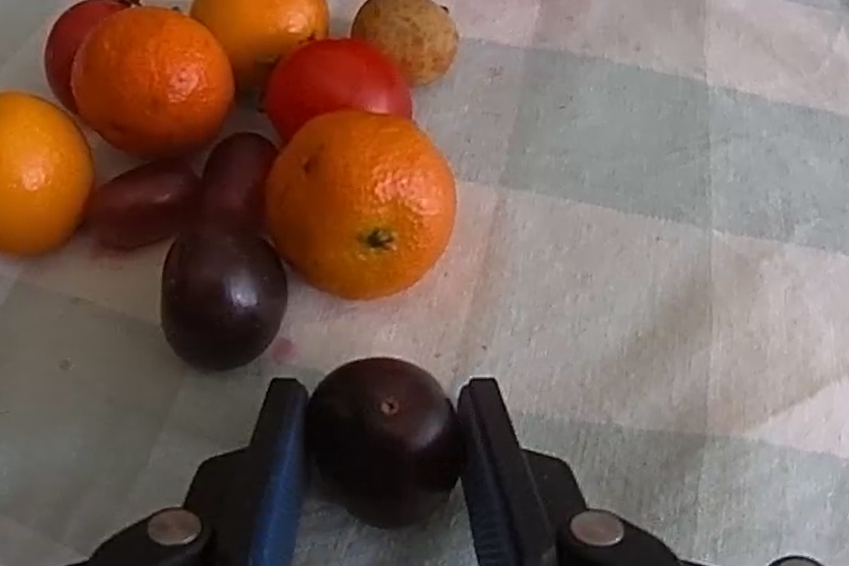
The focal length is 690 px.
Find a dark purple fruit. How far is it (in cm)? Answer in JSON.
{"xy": [380, 431], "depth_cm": 10.6}
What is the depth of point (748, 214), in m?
0.156
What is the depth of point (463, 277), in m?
0.150
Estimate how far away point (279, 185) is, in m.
0.131
